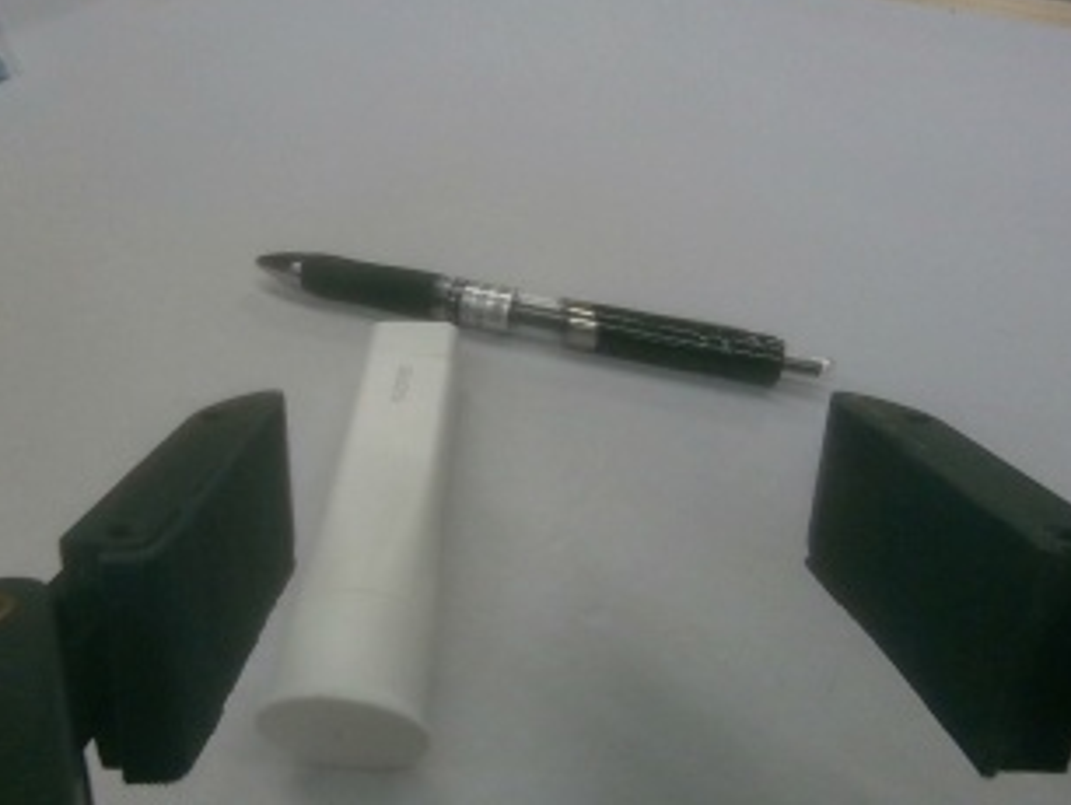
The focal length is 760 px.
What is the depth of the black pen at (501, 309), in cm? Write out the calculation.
True span: about 15.2 cm
Opposite edges: (256, 263), (820, 370)
Span in pixels = sqrt((820 - 256)^2 + (370 - 263)^2) = 574 px
Depth = focal length * true span / span in pixels = 760 * 15.2 / 574 = 20.1 cm
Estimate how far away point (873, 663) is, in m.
0.14
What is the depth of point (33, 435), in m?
0.18
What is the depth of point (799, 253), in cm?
21.5
